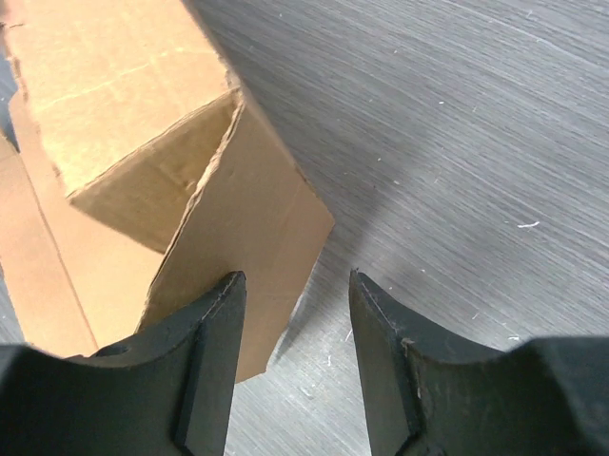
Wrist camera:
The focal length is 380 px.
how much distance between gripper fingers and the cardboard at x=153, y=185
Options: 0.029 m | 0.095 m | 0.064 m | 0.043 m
0.064 m

